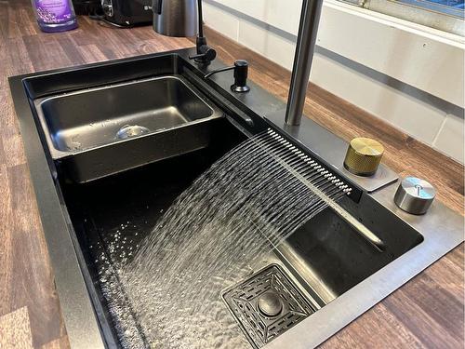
Question: Is the surface at (272, 233) set back farther from the camera than the silver control knob seen at (415, 195)?
Answer: yes

Question: What's the camera's distance to the gold control knob seen at (364, 156)? Answer in a sentence.
Answer: The camera is 63.3 cm from the gold control knob seen at (364, 156).

Question: How far off is the surface at (28, 197) from whoever took this picture? Answer in a sentence.
Answer: I'd say 61.9 cm.

Question: From this vantage point, how far off is the rectangular sink insert? Tell me briefly.
Answer: Maybe 92.1 cm.

Question: Under 210 cm from the camera, the surface at (255, 6)?
Answer: yes

Question: Give an estimate of the distance between the rectangular sink insert seen at (119, 113) and the silver control knob seen at (415, 195). Tell me briefly.
Answer: About 54.7 cm, straight-line.

